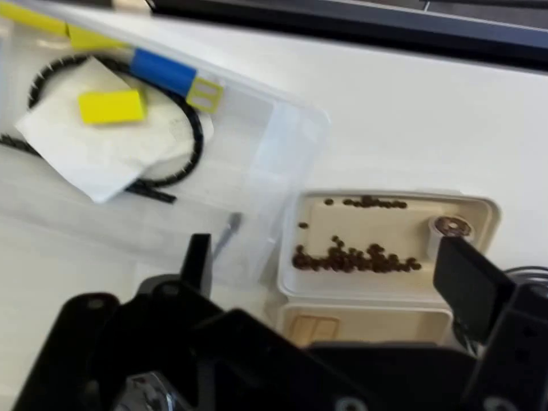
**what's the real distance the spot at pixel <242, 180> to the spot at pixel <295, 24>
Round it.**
0.19 metres

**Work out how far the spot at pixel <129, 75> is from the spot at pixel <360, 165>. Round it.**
0.28 metres

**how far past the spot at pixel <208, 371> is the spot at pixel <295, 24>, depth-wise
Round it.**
0.40 metres

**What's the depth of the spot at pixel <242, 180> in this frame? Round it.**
0.49 metres

